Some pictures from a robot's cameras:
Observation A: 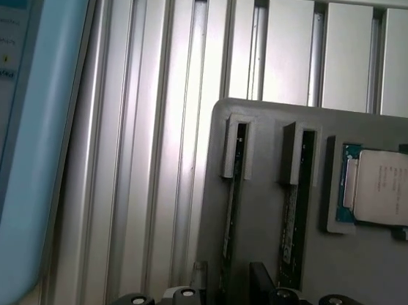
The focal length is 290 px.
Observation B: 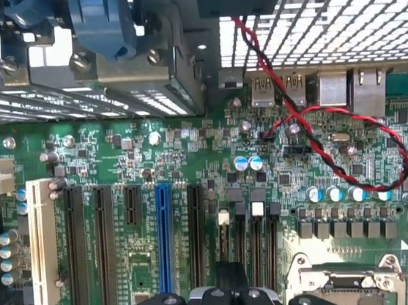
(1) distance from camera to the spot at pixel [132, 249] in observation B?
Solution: 195 millimeters
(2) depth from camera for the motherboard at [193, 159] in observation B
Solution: 189 millimeters
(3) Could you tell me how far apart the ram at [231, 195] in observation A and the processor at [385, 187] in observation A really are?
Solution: 89 millimeters
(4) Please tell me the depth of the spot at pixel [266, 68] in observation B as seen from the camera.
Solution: 74 millimeters
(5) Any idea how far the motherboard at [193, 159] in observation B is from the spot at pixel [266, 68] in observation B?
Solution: 121 millimeters
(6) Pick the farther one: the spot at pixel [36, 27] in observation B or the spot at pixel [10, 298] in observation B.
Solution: the spot at pixel [10, 298] in observation B
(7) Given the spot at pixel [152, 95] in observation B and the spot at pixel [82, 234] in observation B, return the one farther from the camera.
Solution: the spot at pixel [82, 234] in observation B
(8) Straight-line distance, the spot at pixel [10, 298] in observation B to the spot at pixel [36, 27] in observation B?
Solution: 193 millimeters
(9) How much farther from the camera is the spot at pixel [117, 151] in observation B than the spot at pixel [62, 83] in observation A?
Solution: 37 millimeters
